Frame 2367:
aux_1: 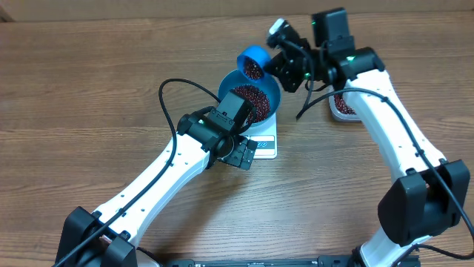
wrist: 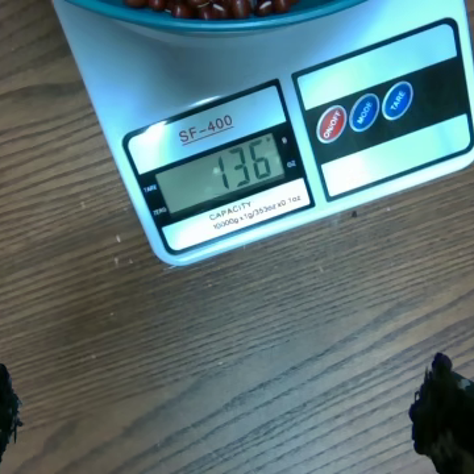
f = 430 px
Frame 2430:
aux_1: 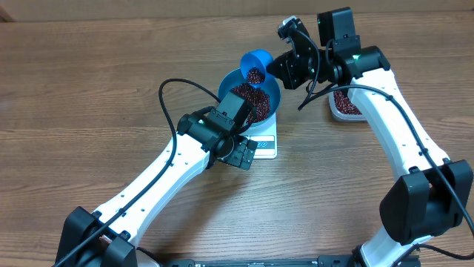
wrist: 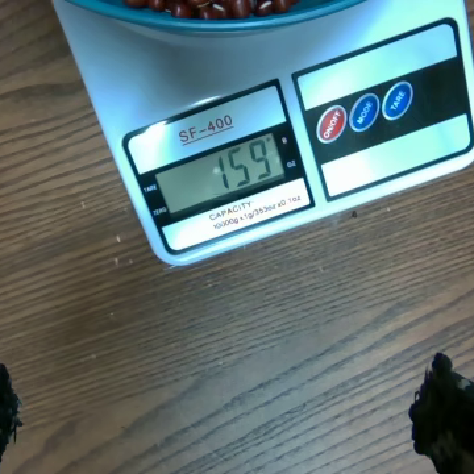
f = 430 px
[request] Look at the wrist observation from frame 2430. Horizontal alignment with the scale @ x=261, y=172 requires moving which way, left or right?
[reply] right
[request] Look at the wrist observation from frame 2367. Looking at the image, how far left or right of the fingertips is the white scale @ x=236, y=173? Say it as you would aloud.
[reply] six millimetres to the right
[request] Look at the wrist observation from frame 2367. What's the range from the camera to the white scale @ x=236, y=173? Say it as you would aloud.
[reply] one hundred eighty-one millimetres
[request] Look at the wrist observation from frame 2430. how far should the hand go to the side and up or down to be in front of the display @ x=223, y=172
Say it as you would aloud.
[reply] zero millimetres to the right, eighteen millimetres up
